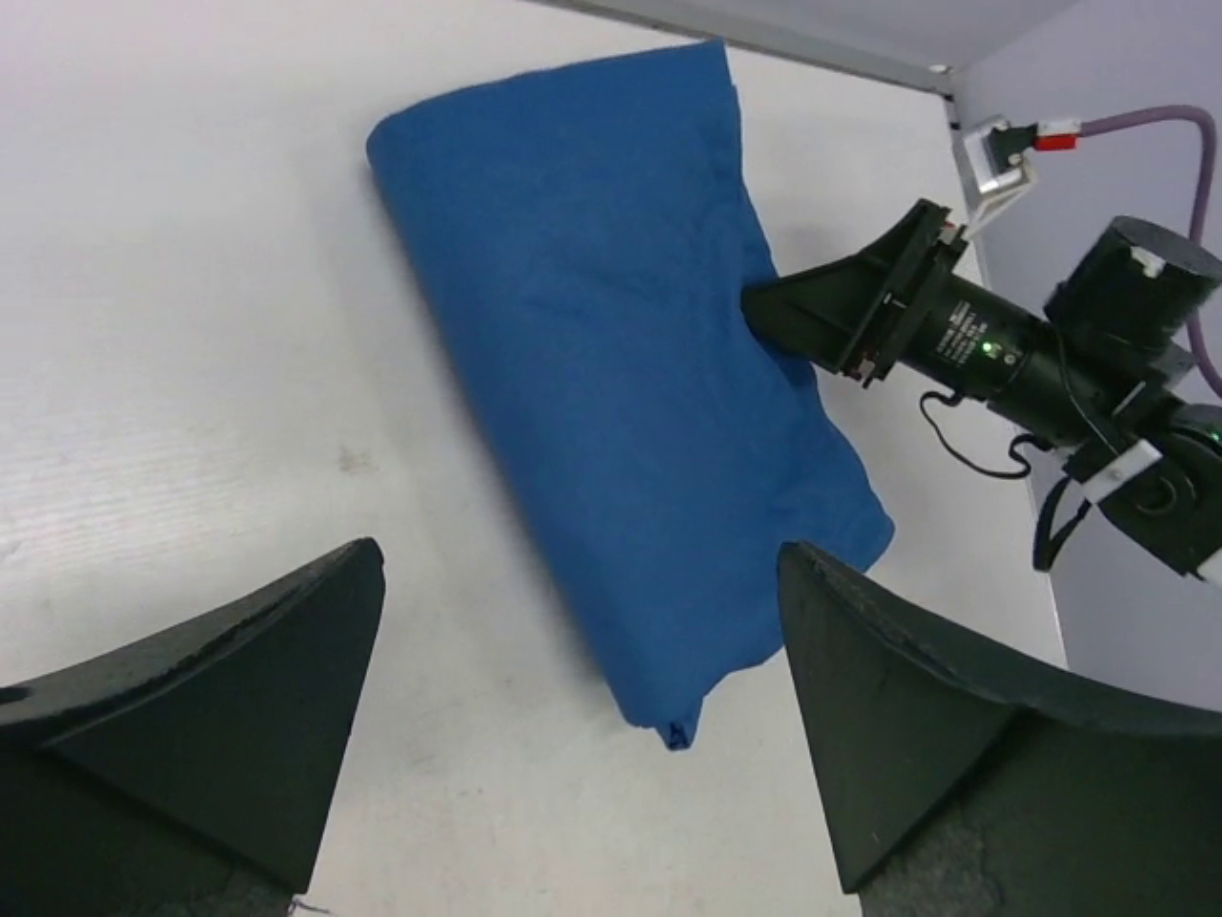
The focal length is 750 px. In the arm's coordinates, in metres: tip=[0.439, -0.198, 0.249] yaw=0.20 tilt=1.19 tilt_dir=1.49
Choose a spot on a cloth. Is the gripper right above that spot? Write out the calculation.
Cloth: at (569, 209)
Going straight down, the gripper lands at: (307, 589)
Error right in the picture ≈ 0.092 m
Error up in the picture ≈ 0.187 m
Picture right, in the arm's axes = (cos(yaw), sin(yaw)) = (cos(0.20), sin(0.20)) = (0.980, 0.199)
Picture up, in the arm's axes = (-sin(yaw), cos(yaw)) = (-0.199, 0.980)
Move = error right × picture right + error up × picture up = 0.092 × (0.980, 0.199) + 0.187 × (-0.199, 0.980) = (0.053, 0.202) m
Target = tip + move = (0.439, -0.198) + (0.053, 0.202) = (0.492, 0.004) m
Distance to move = √(0.053² + 0.202²) = 0.209 m
Lined up (within 0.02 m)? 0.209 ≥ 0.02, so no
